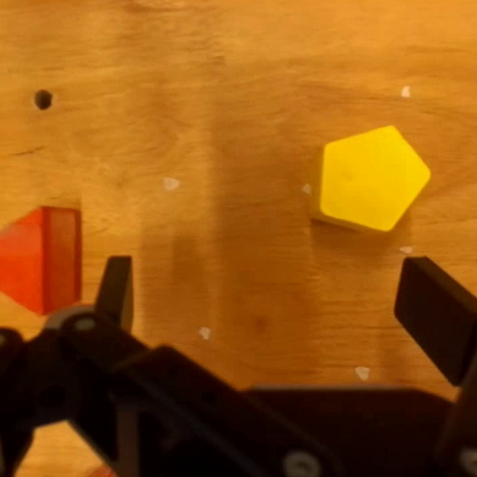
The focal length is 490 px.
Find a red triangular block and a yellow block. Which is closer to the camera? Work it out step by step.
Red triangular block: at (21, 261), depth ≈ 20.5 cm
Yellow block: at (372, 182), depth ≈ 18.3 cm
Comparison: 18.3 < 20.5
Closer: yellow block
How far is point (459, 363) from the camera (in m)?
0.130
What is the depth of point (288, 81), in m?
0.228
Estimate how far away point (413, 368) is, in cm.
22.4
